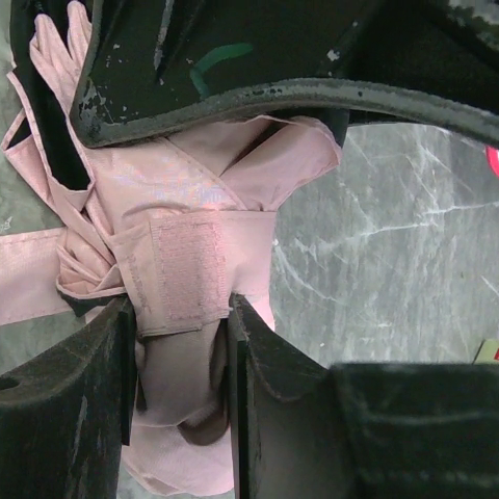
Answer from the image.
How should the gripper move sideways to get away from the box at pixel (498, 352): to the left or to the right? left
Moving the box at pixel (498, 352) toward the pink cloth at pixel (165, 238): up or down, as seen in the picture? up
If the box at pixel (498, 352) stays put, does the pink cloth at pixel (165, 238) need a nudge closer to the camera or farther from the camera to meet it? farther
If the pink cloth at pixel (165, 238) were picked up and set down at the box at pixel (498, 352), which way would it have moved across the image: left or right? right
